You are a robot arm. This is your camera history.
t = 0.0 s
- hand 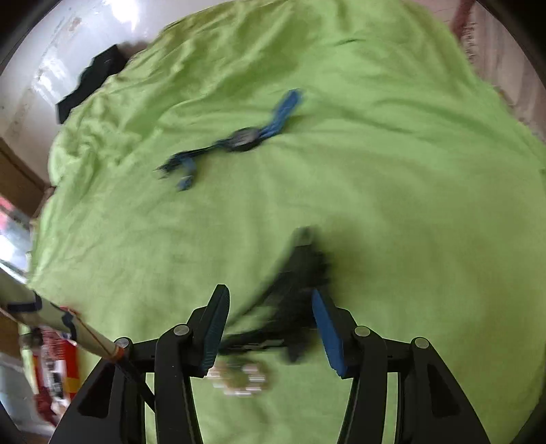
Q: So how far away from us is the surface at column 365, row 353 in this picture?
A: 6.2 cm or so.
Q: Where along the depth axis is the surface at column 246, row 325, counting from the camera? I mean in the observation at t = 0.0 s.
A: It's 15.0 cm away.
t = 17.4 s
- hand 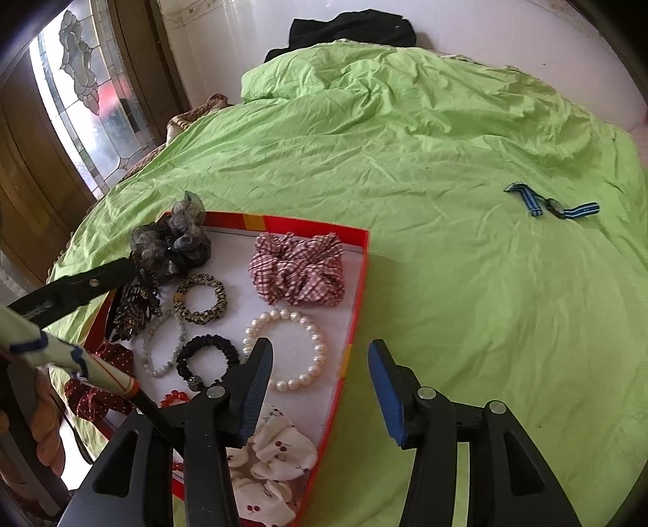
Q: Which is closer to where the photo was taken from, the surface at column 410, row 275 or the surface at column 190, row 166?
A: The closer one is the surface at column 410, row 275.
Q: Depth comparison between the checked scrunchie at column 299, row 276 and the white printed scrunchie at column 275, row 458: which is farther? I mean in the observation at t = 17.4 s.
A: The checked scrunchie is the more distant one.
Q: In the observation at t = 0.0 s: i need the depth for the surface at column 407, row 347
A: The depth is 6.5 cm.
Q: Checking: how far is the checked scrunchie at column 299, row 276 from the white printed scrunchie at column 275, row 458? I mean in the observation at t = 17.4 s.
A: Looks like 13.7 cm.
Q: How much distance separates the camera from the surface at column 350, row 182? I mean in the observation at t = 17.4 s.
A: 32.1 cm, roughly.
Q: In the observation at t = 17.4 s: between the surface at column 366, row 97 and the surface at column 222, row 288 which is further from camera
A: Farther: the surface at column 366, row 97
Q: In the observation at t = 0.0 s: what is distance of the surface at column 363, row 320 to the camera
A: It's about 12.5 cm away.
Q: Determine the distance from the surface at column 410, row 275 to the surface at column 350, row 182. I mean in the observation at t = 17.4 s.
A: Approximately 16.4 cm.
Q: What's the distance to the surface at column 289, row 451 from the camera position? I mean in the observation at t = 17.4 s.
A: The depth is 12.2 cm.
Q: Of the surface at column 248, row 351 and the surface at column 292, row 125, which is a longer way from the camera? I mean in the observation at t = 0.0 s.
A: My answer is the surface at column 292, row 125.
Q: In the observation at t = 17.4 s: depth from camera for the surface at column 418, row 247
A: 24.9 cm.
